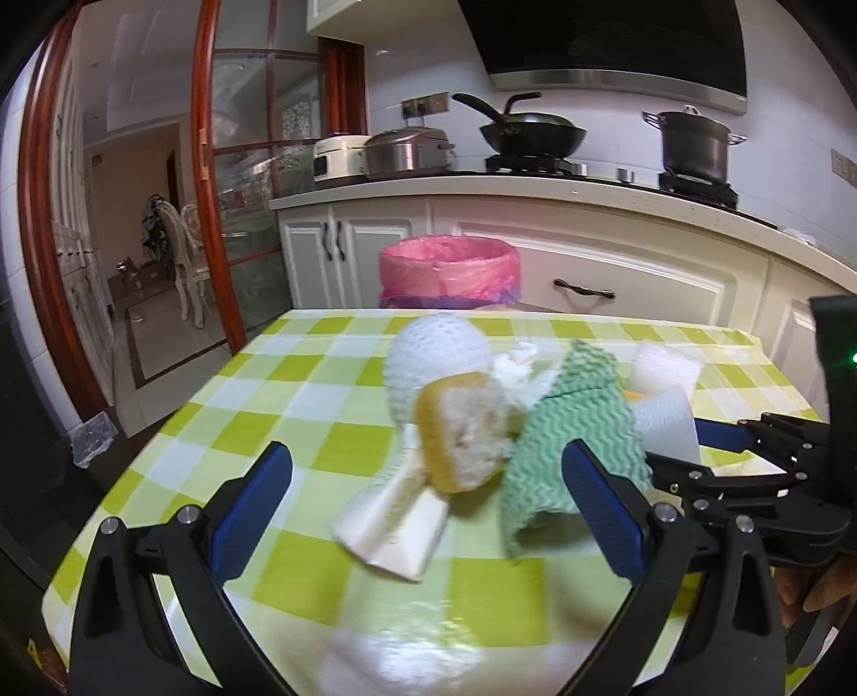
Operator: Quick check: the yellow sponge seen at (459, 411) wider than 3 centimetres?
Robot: Yes
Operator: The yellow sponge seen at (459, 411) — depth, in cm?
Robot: 16.8
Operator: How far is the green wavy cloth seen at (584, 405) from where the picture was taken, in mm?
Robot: 180
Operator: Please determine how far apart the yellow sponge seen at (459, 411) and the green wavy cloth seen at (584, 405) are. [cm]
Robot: 7.8
